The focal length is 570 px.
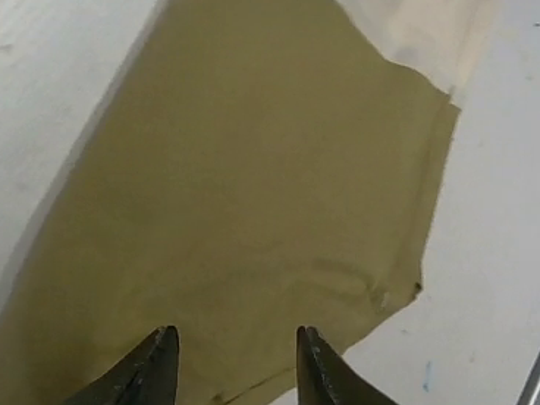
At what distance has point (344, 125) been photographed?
0.262 meters

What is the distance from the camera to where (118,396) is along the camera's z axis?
0.093 metres

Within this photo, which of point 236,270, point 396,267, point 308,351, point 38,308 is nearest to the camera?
point 308,351

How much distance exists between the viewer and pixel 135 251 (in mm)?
212

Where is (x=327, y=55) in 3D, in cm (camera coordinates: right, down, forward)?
(2.5, -6.5, 25.7)

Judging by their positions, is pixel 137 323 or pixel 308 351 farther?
pixel 137 323

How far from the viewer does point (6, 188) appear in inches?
7.51

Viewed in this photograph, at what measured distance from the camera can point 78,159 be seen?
0.663 ft

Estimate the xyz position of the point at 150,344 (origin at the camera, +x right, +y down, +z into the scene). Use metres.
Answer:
(-0.026, 0.031, 0.124)

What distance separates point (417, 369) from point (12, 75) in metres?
0.232

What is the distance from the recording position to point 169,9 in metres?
0.218

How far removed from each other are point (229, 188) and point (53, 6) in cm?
9.0

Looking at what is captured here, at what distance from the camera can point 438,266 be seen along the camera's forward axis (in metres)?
0.301

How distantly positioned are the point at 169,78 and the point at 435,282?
0.174 m

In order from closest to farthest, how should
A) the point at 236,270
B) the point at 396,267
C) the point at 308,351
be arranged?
1. the point at 308,351
2. the point at 236,270
3. the point at 396,267

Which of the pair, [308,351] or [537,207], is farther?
[537,207]

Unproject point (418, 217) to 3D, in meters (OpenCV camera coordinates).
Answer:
(0.075, 0.008, 0.288)

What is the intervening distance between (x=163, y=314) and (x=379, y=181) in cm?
12.0

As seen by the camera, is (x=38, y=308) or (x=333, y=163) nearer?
(x=38, y=308)

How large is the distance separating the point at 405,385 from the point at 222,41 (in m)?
0.192

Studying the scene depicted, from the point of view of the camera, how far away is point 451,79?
301 mm

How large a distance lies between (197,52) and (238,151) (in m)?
0.041

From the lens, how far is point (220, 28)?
0.229 m
